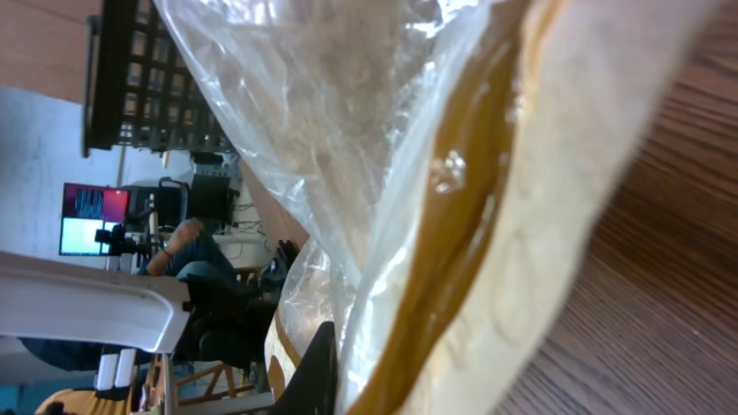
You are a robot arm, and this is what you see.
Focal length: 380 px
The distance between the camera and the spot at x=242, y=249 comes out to 123 inches.
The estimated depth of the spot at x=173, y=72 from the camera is 18 inches.
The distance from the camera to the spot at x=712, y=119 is 7 inches.
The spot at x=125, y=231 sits 101 inches from the camera.
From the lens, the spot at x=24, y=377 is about 126 inches away.
